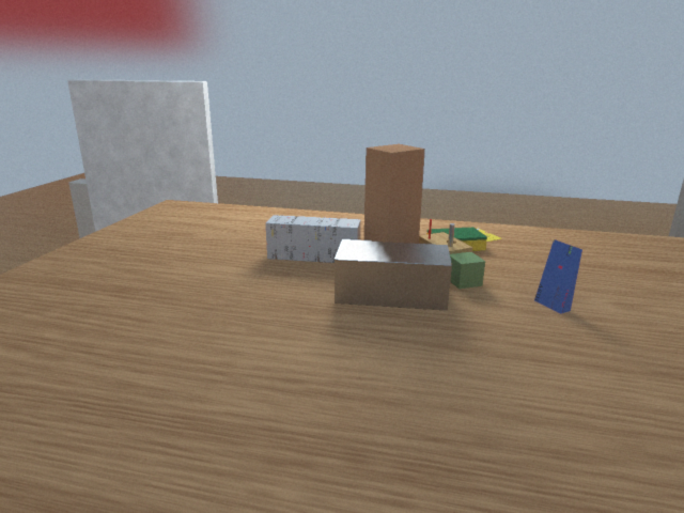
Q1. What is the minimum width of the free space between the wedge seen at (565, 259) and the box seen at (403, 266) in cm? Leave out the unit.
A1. 14

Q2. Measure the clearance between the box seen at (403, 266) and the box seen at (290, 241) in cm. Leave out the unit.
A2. 8

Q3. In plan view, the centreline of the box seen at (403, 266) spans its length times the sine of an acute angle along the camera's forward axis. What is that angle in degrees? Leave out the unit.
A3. 8

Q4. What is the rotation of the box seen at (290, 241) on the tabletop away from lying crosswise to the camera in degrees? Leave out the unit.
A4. 9

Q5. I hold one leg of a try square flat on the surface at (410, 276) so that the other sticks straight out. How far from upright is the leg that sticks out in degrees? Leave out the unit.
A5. 90

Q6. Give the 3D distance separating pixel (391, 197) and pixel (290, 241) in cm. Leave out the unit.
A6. 22

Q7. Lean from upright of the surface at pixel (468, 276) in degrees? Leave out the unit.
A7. 0

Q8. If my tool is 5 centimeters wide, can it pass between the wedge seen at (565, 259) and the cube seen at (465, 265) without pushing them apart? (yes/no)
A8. Yes

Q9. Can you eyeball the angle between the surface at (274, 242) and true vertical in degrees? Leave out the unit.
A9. 0

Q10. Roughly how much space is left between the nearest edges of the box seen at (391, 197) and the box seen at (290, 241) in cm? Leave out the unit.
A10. 1

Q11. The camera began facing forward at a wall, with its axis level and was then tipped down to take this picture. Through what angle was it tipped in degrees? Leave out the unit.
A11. 21

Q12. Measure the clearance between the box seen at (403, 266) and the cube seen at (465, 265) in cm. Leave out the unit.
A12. 2

